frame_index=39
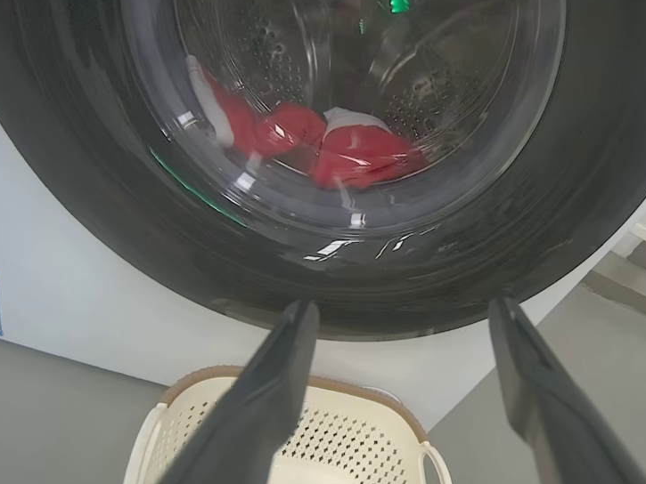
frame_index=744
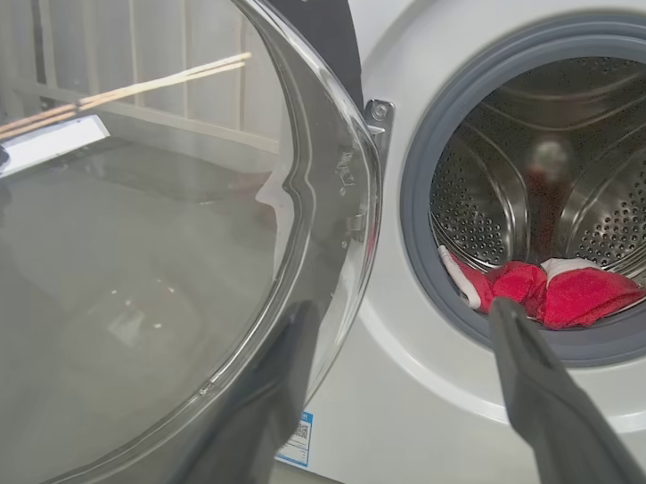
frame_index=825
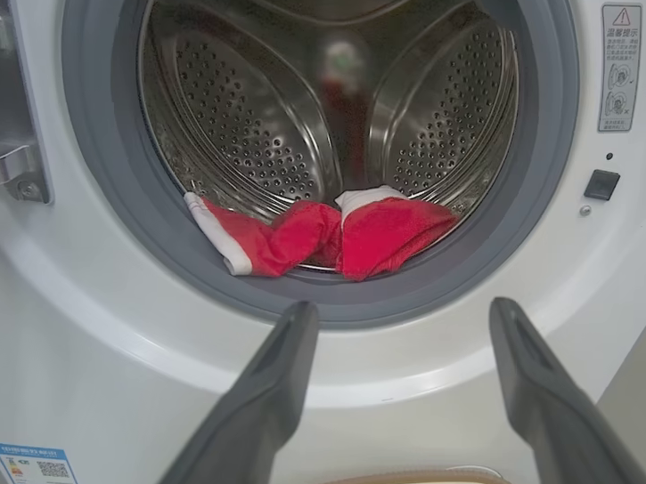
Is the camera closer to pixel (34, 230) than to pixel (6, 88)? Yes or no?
no
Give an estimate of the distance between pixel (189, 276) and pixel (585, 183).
approximately 12.6 inches
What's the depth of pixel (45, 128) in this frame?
approximately 12.3 inches
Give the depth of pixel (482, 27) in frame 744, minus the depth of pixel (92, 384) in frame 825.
-2.4 inches
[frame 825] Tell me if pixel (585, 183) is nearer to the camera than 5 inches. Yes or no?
no
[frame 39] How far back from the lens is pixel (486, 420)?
approximately 28.3 inches
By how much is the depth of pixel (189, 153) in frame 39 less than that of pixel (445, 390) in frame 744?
4.6 inches
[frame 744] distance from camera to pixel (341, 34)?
approximately 12.3 inches
